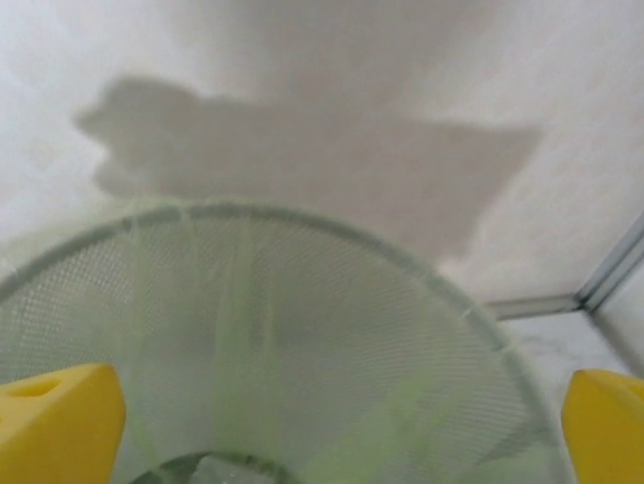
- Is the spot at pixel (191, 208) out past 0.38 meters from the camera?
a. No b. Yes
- a
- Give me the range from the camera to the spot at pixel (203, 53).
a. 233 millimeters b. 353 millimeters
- b
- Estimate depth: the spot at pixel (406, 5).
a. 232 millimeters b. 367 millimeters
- b
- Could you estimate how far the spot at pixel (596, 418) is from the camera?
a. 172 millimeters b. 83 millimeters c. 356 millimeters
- b
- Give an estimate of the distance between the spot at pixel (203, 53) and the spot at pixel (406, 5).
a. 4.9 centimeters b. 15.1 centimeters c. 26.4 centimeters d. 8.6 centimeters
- b
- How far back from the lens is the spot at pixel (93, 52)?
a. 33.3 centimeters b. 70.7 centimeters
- a
